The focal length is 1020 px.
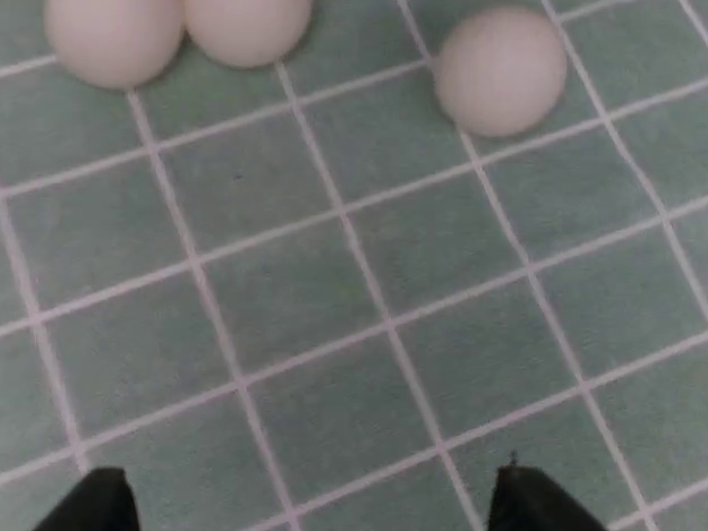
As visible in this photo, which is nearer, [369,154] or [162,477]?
[162,477]

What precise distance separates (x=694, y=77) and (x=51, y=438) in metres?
0.241

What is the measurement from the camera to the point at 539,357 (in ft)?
1.013

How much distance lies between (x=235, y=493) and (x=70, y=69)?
0.438 ft

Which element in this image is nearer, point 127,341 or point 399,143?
point 127,341

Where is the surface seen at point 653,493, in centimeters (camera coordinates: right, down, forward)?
(8.6, 6.6, 30.0)

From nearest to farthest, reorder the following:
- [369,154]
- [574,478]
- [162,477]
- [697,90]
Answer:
[162,477]
[574,478]
[369,154]
[697,90]

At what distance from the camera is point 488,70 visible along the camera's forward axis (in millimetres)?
305

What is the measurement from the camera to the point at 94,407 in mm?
278

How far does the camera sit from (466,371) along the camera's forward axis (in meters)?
0.303

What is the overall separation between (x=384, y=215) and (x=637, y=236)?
0.266 feet

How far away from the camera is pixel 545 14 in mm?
355

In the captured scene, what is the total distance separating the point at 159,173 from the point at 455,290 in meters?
0.097

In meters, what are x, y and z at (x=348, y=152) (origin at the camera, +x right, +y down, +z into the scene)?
(-0.002, -0.036, 0.322)

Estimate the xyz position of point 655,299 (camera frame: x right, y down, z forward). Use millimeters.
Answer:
(93, 11, 323)

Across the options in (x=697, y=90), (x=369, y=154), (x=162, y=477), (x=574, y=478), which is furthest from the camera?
(x=697, y=90)

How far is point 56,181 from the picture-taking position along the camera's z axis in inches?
11.84

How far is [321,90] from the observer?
12.95 inches

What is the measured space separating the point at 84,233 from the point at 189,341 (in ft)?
0.148

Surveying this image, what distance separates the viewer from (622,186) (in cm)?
33.6

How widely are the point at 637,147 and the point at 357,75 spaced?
9.4 centimetres

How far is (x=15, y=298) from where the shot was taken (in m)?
0.285

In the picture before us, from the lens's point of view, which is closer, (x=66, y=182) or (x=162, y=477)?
(x=162, y=477)
